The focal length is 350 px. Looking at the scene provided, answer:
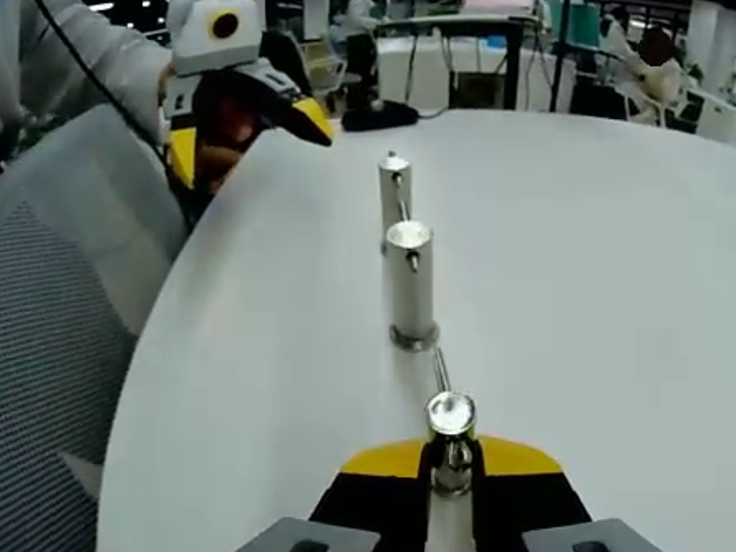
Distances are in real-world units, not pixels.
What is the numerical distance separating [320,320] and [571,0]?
1.97 meters

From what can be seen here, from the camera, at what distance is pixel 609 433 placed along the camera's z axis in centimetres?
12.0

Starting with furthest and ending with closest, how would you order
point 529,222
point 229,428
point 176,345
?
1. point 529,222
2. point 176,345
3. point 229,428

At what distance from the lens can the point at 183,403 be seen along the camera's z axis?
0.540 ft

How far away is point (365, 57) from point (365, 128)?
3068 millimetres

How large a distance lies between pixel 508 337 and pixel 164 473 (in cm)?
19.5

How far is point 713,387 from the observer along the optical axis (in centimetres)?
11.7

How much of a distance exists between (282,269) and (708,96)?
3.71m

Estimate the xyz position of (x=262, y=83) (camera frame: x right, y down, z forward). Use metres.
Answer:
(-0.093, -0.155, 0.249)

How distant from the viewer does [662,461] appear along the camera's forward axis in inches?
3.96

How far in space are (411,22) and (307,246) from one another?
1.594 feet

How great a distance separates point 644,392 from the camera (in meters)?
0.13

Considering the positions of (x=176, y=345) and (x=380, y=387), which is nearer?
(x=380, y=387)

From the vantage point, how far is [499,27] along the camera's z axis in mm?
536

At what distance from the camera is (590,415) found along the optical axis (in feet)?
0.43

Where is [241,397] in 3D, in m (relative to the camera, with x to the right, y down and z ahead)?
(-0.067, 0.060, 0.165)

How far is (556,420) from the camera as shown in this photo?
0.13 m

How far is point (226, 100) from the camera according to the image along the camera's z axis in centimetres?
26.4

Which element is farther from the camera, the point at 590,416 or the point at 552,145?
the point at 552,145

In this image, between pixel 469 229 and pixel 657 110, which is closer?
pixel 469 229

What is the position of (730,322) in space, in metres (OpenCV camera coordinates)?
(0.248, 0.032, 0.145)

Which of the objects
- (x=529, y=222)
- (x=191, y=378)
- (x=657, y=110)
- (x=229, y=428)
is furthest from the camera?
(x=657, y=110)

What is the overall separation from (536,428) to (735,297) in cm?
21.6
